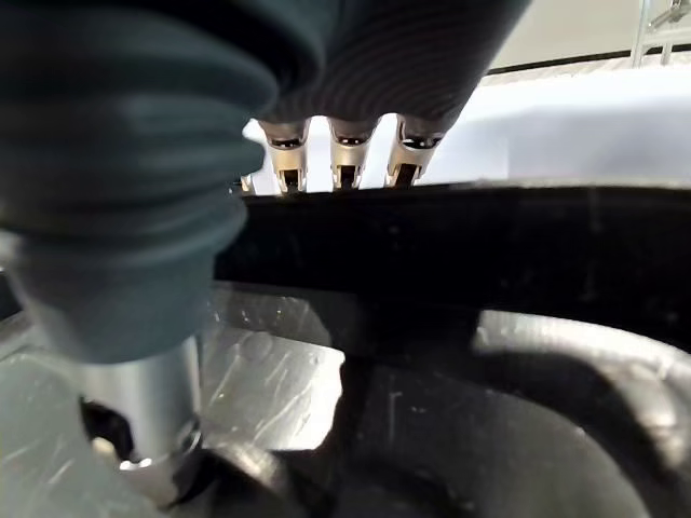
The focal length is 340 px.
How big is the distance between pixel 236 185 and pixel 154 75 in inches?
1.17

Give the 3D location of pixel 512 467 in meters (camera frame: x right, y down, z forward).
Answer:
(0.052, 0.055, 0.097)

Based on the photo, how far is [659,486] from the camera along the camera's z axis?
0.285 ft

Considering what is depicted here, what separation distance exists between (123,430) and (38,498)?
0.288ft

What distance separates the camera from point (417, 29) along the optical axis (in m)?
0.061

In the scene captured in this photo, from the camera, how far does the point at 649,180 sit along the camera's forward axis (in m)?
0.098

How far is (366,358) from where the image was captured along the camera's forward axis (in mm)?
132

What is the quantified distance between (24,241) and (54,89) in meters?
0.024

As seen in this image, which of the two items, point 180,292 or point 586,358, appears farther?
point 586,358

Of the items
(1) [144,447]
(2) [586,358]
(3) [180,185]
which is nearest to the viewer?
(3) [180,185]

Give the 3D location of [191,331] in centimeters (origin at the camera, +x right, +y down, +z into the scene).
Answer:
(-2.9, 1.2, 7.2)

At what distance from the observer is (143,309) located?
0.061 meters

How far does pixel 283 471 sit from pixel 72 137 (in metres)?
0.107

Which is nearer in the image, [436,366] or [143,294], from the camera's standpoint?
[143,294]

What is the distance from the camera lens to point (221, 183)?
0.197 feet

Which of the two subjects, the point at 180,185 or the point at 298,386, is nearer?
the point at 180,185

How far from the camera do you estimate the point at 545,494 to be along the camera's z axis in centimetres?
9.1

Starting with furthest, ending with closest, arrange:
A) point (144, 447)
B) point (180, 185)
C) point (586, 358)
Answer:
1. point (586, 358)
2. point (144, 447)
3. point (180, 185)

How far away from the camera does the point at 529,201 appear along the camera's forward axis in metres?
0.108

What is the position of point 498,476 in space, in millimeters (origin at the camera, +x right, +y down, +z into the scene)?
(48, 57, 97)

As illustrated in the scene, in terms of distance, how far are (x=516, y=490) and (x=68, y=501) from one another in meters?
0.148

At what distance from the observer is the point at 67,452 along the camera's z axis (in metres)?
0.138

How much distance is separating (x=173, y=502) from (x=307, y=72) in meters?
0.124
